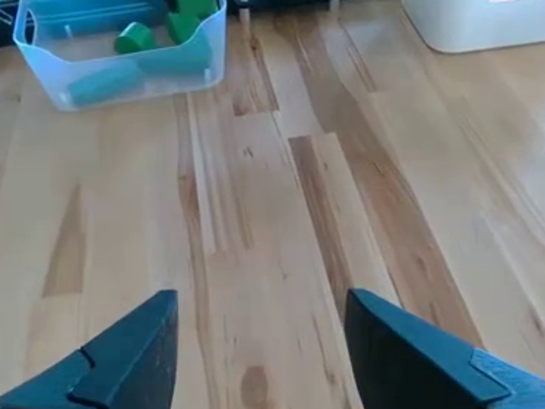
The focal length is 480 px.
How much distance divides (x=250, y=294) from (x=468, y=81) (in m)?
0.319

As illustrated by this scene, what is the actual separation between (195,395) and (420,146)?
286mm

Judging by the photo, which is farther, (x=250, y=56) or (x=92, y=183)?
(x=250, y=56)

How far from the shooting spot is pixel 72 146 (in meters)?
0.434

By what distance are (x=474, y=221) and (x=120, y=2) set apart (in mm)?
430

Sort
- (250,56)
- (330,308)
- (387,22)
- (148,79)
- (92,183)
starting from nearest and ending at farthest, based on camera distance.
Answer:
(330,308)
(92,183)
(148,79)
(250,56)
(387,22)

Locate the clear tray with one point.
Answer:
[129, 70]

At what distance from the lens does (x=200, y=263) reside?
0.356 m

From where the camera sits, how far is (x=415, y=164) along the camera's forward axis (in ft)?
1.391

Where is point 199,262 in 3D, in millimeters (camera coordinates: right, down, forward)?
(-56, 44, 357)

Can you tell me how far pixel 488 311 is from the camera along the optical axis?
1.107 feet

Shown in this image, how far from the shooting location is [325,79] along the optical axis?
0.496m

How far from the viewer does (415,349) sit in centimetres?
7.7

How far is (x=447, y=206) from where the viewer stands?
1.297 feet

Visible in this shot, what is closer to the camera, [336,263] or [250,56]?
[336,263]

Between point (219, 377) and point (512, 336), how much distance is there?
0.195 m

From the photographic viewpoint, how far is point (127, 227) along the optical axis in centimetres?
37.7

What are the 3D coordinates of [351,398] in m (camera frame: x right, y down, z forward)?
(0.049, 0.121, 0.297)
